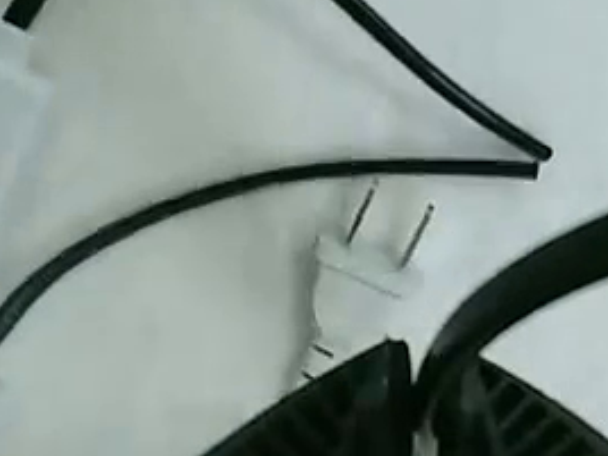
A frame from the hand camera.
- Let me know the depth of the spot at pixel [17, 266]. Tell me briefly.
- 23.2 centimetres.
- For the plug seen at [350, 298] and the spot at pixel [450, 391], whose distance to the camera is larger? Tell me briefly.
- the plug seen at [350, 298]
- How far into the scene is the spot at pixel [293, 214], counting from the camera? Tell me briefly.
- Its depth is about 22.5 centimetres.
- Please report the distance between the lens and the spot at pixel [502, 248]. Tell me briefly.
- It's 22.0 centimetres away.
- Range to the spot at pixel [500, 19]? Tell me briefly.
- Close to 21.4 centimetres.
